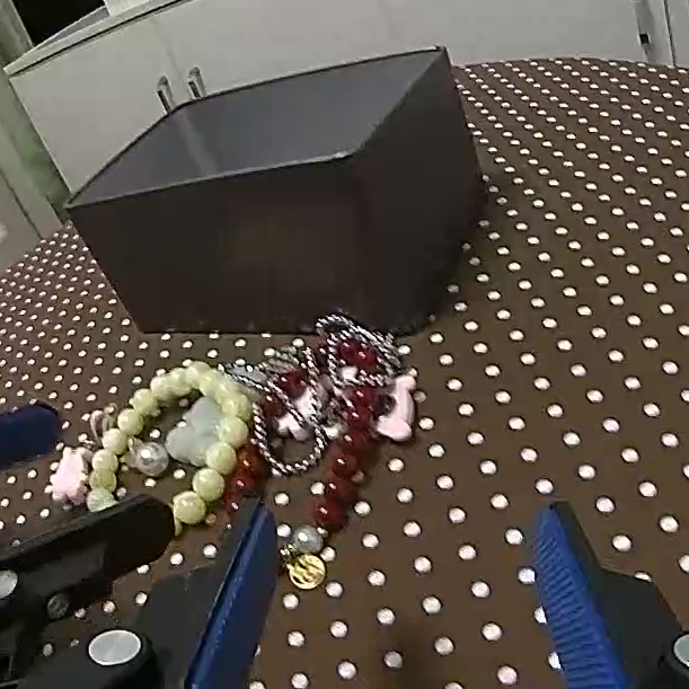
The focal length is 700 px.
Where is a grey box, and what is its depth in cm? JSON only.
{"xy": [282, 202], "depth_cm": 21.3}
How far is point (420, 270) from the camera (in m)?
0.232
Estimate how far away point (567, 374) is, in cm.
20.0
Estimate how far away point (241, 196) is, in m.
0.216
